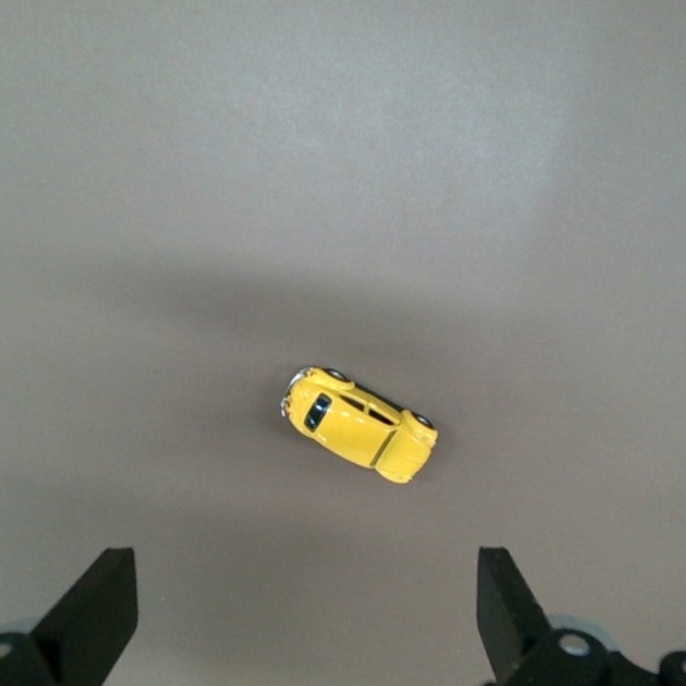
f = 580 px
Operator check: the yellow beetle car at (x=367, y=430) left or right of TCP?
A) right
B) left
A
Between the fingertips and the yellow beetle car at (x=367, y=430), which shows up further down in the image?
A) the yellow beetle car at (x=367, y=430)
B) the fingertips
B
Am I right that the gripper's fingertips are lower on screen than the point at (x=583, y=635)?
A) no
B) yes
A
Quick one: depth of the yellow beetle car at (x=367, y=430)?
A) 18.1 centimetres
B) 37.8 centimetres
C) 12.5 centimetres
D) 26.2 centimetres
B
